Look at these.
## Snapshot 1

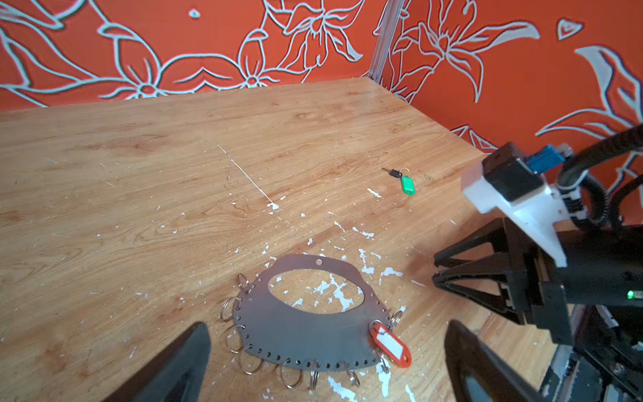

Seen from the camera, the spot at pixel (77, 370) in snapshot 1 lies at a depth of 8.1 inches.
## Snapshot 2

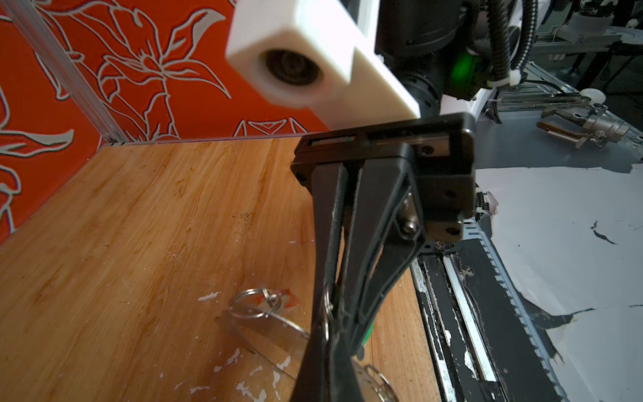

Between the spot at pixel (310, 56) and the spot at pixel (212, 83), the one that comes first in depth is the spot at pixel (310, 56).
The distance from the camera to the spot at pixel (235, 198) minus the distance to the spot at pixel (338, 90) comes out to 15.6 inches.
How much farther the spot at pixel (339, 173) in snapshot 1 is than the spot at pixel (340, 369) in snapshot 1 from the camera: 8.1 inches.
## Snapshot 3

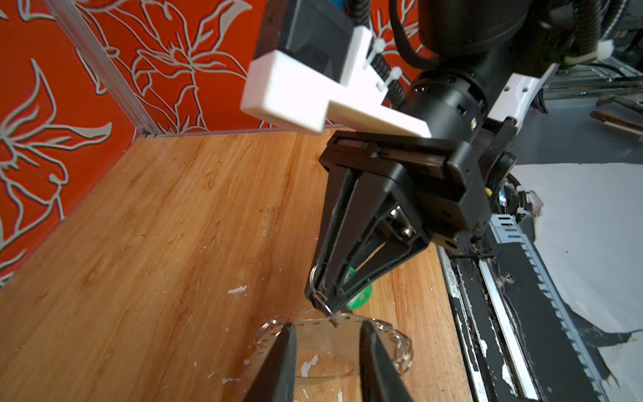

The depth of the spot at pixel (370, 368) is 2.8 inches.
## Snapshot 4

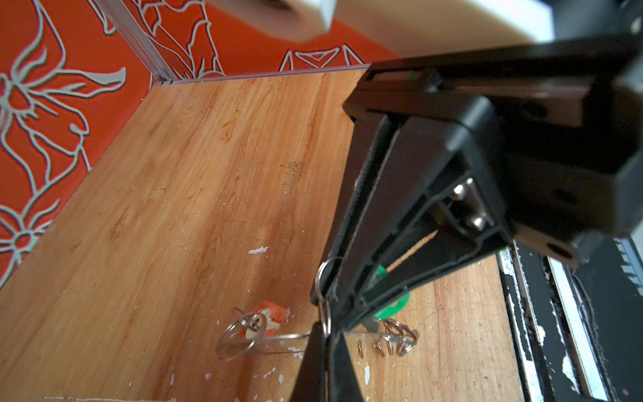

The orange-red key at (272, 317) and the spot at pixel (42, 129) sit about 21.8 inches from each other.
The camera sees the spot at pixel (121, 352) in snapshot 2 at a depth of 12.2 inches.
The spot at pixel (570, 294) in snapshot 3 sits 11.8 inches from the camera.
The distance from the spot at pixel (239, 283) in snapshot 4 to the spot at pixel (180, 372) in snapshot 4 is 4.1 inches.
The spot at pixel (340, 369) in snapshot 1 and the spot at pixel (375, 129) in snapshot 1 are 18.9 inches apart.
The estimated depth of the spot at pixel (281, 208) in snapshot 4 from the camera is 14.2 inches.
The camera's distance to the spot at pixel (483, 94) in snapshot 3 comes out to 5.8 inches.
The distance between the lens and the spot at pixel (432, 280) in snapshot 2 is 13.5 inches.
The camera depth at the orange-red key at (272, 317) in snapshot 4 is 11.3 inches.
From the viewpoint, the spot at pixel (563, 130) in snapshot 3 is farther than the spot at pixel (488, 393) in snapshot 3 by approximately 9.2 inches.
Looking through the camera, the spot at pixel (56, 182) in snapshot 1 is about 12.7 inches away.
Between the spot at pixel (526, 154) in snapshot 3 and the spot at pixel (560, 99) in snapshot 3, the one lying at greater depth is the spot at pixel (560, 99) in snapshot 3.
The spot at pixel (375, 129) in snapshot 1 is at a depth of 22.7 inches.
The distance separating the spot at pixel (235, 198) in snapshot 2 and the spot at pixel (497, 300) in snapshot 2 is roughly 17.8 inches.
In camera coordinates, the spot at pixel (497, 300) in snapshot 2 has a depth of 12.4 inches.
